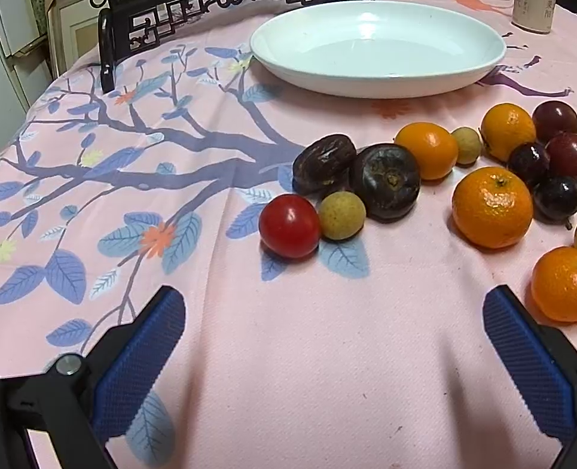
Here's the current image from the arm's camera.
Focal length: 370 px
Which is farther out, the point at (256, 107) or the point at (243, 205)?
the point at (256, 107)
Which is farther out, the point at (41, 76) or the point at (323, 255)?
the point at (41, 76)
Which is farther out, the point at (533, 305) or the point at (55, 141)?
the point at (55, 141)
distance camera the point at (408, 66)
30.9 cm
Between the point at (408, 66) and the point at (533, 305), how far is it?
25.4 cm
